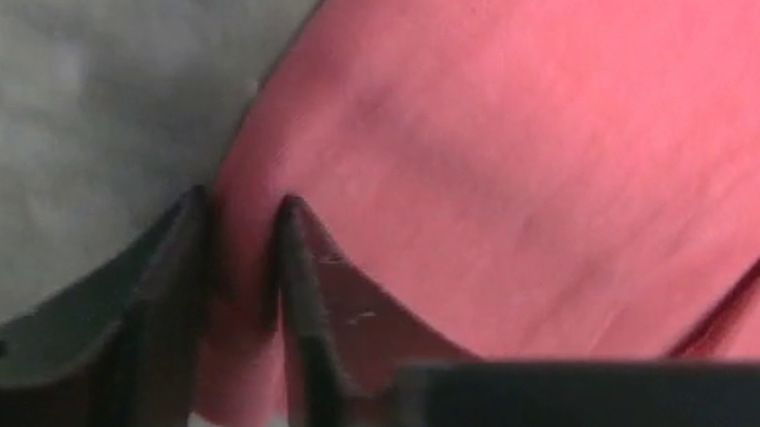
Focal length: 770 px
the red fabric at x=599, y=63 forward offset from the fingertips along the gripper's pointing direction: 1.2 inches
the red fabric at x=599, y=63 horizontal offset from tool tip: right by 2.9 inches
